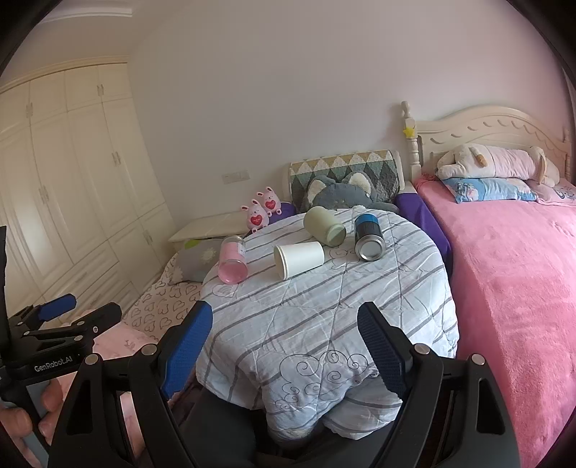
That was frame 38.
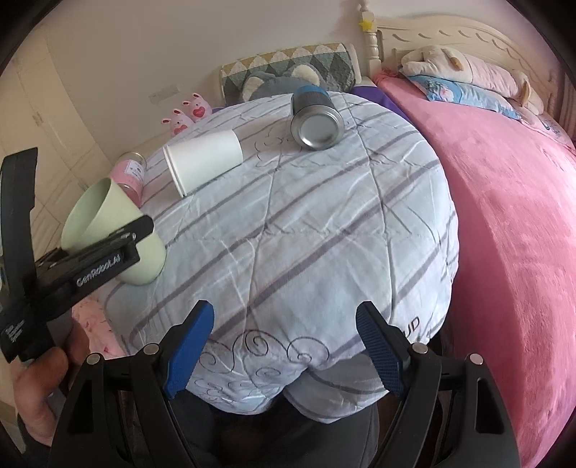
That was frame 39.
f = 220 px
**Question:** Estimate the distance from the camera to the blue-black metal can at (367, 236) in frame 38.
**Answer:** Depth: 41.7 cm.

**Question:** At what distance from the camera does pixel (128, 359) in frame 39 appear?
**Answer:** Close to 6.6 cm.

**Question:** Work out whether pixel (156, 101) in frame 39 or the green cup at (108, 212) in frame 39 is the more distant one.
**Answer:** I'd go with pixel (156, 101) in frame 39.

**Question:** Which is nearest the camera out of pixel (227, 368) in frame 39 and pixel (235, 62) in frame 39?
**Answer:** Pixel (227, 368) in frame 39 is nearer.

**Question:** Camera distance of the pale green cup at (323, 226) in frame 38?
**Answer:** Looks like 51.7 cm.

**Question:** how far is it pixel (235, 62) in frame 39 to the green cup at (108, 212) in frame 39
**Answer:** Around 123.0 cm, point to point.

